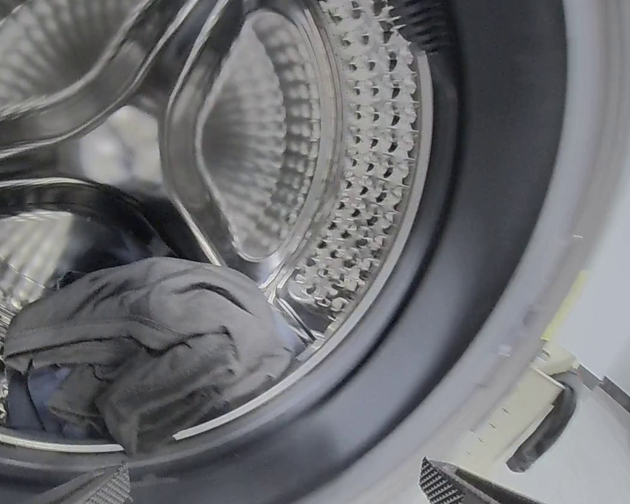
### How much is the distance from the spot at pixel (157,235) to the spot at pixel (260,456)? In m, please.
About 0.256 m.

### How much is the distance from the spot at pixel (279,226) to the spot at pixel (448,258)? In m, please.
About 0.291 m.

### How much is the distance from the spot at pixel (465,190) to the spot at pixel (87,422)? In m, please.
About 0.255 m.

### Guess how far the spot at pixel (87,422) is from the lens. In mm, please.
Maybe 145 mm.

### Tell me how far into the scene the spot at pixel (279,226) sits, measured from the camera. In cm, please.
Depth: 41.5 cm.

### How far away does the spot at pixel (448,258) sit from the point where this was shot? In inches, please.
The spot at pixel (448,258) sits about 5.9 in away.

